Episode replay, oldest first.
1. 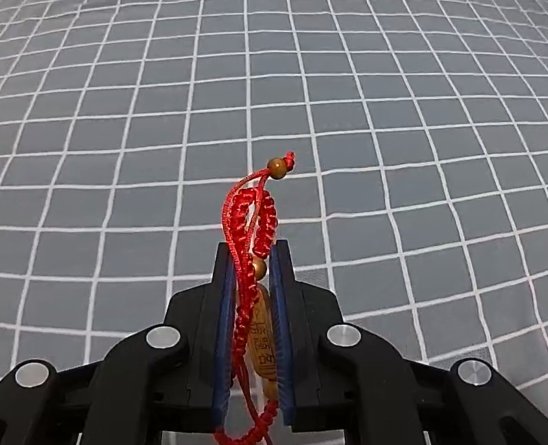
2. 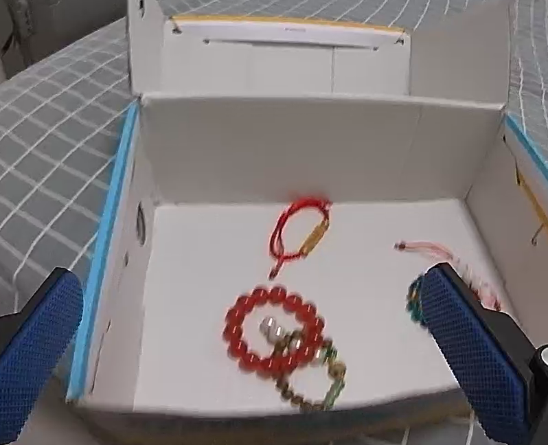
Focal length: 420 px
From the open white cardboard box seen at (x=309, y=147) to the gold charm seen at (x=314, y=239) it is 8.2 centimetres.
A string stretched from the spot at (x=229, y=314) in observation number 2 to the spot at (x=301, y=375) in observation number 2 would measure 7.1 centimetres.
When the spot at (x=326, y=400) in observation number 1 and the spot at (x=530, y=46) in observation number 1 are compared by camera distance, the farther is the spot at (x=530, y=46) in observation number 1.
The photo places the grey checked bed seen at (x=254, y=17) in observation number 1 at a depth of 41.0 centimetres.
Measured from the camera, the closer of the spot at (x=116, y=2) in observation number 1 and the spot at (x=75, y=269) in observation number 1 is the spot at (x=75, y=269) in observation number 1.
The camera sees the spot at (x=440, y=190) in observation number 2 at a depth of 41.4 centimetres.
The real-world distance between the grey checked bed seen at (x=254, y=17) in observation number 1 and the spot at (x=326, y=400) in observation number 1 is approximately 42.1 centimetres.
